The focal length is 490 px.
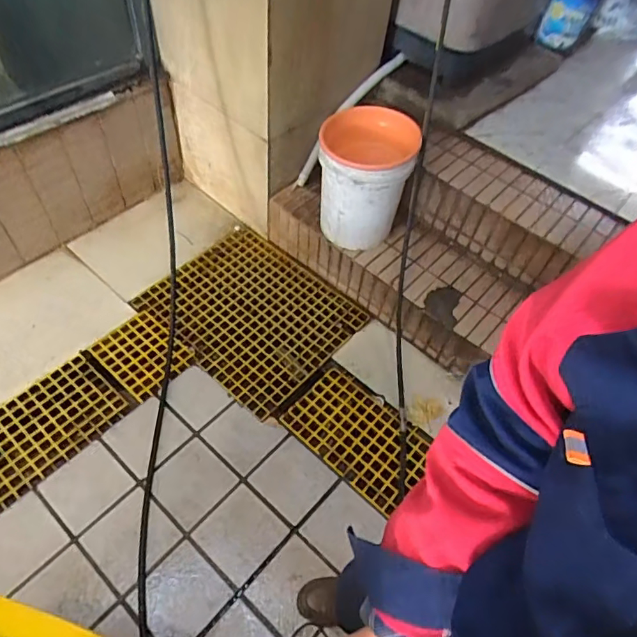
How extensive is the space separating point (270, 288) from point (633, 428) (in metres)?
1.735

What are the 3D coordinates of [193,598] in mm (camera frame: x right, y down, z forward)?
(-326, 732, 1288)

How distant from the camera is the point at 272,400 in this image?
165.0 centimetres

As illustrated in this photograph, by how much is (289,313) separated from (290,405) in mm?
389

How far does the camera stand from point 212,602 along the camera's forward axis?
50.32 inches

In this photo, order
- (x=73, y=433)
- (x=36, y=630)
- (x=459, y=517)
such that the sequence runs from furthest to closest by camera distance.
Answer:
(x=73, y=433) > (x=36, y=630) > (x=459, y=517)

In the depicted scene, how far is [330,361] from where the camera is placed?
68.98 inches

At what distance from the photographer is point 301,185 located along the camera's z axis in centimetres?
193.8

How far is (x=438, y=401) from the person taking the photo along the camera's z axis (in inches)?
65.40

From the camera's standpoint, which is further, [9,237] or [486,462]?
[9,237]

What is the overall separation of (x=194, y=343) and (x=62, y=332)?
19.36 inches

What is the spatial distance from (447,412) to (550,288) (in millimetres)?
1336

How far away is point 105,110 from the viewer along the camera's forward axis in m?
1.822

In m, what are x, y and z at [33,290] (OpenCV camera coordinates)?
(-1.079, -0.105, 1.865)

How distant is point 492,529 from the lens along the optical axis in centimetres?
38.7

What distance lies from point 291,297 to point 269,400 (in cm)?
44.2

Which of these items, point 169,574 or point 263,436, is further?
point 263,436

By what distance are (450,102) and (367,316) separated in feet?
2.663

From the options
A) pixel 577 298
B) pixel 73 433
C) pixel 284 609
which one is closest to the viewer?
pixel 577 298

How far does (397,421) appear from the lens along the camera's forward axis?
64.00 inches

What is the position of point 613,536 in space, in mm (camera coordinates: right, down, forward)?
(125, 92, 208)

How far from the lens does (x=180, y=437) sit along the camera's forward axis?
1.613 m

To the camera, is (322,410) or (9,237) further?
(9,237)
